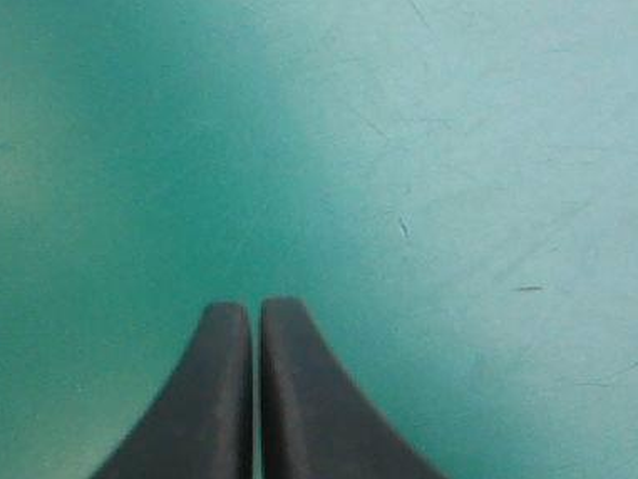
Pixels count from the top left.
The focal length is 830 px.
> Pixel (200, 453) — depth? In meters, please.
About 0.080 meters.
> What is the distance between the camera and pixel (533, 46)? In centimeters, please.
34.4 centimeters.
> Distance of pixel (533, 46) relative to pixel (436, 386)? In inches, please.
Roughly 5.6 inches.
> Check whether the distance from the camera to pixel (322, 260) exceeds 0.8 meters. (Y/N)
N
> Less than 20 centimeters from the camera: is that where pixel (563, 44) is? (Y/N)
N
